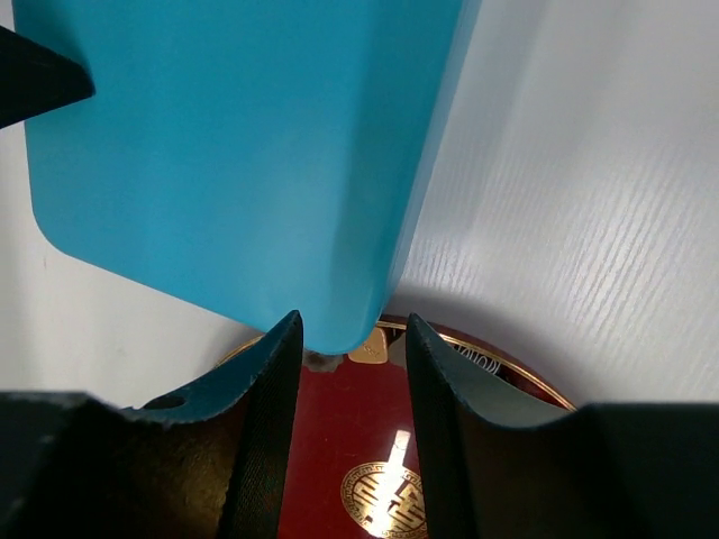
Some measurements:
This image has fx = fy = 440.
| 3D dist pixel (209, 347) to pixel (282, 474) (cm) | 21 |
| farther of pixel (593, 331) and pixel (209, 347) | pixel (209, 347) |
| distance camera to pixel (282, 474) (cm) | 11 |
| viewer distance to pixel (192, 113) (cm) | 18 |
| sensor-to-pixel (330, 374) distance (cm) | 28 |
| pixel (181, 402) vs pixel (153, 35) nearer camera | pixel (181, 402) |
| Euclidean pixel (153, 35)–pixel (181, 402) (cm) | 16 |
